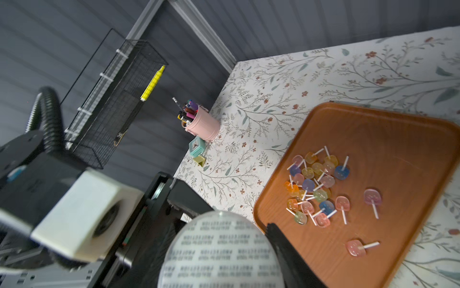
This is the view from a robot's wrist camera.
What is the distance that the fingertips are from the brown tray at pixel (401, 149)? Use cm.
=> 33 centimetres
